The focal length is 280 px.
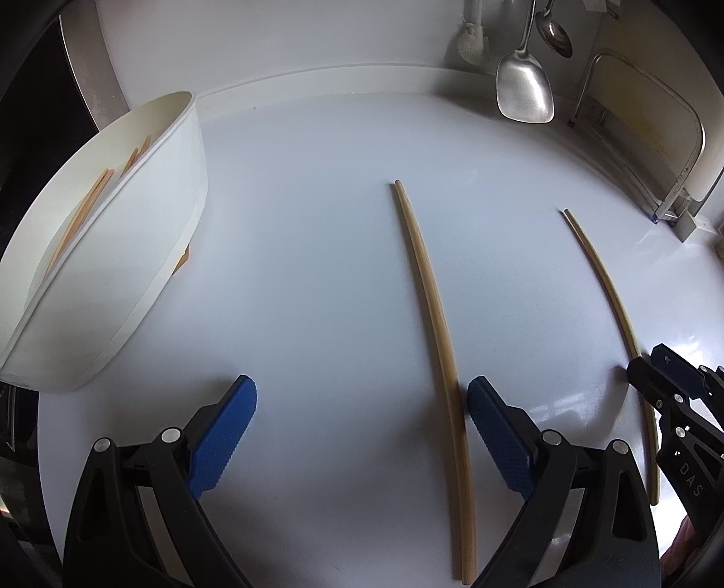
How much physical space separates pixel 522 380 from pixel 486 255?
75mm

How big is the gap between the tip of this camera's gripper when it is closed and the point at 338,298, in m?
0.039

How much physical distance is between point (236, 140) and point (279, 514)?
0.306 metres

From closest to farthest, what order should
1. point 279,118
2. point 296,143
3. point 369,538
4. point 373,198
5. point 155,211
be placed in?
point 369,538, point 155,211, point 373,198, point 296,143, point 279,118

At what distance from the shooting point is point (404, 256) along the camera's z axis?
0.151m

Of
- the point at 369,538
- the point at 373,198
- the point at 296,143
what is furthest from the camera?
the point at 296,143

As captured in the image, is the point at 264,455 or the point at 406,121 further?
the point at 406,121

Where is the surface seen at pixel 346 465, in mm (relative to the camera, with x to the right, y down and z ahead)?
(-6, 68, 101)

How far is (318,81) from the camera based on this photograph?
261mm

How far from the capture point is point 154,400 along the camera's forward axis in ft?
0.366

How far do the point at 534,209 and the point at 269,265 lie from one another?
19.0 centimetres

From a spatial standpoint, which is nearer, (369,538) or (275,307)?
(369,538)

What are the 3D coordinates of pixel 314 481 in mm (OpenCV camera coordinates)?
(-20, 75, 98)

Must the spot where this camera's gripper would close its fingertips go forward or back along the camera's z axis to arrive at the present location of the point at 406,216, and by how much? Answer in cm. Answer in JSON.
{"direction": "forward", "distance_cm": 3.1}

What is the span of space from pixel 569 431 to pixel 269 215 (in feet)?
0.710

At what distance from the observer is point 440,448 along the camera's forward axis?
103 mm

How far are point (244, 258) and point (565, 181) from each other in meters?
0.284

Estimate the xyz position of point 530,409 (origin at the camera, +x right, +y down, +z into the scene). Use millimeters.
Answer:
(81, 51, 108)

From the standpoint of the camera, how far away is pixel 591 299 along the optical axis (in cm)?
13.5

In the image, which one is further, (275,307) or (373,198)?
(373,198)

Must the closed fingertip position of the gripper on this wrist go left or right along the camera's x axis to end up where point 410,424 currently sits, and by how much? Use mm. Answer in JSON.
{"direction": "right", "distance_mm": 21}

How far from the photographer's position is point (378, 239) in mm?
157

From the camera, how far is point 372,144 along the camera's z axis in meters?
0.209

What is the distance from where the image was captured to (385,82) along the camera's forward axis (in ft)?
0.884

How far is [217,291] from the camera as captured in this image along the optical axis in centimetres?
14.3

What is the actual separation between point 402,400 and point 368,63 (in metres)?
0.365

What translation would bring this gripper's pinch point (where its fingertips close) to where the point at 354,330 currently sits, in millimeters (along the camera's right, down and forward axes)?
(-3, -21, 0)
